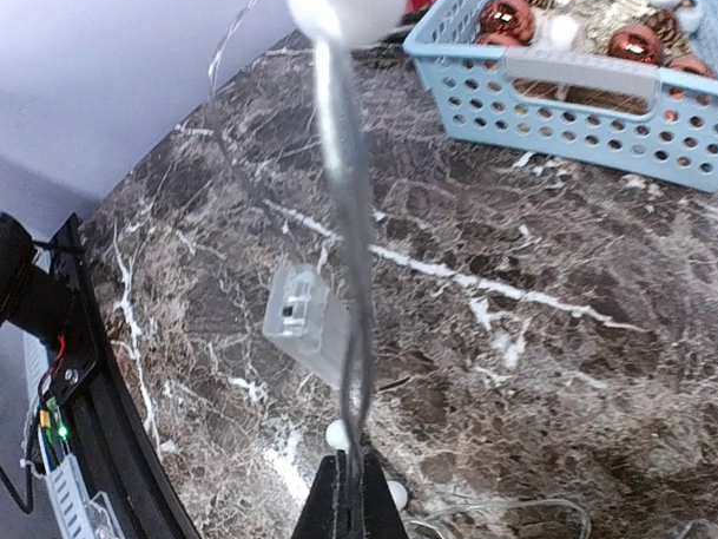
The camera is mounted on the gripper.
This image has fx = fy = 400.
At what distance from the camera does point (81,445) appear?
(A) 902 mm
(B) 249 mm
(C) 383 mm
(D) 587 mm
B
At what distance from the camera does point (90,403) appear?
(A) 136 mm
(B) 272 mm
B
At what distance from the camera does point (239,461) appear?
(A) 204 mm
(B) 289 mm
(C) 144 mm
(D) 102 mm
A
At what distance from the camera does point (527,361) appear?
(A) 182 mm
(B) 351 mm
A
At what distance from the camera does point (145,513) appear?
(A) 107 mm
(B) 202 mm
B
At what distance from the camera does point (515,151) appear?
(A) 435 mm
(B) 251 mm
B
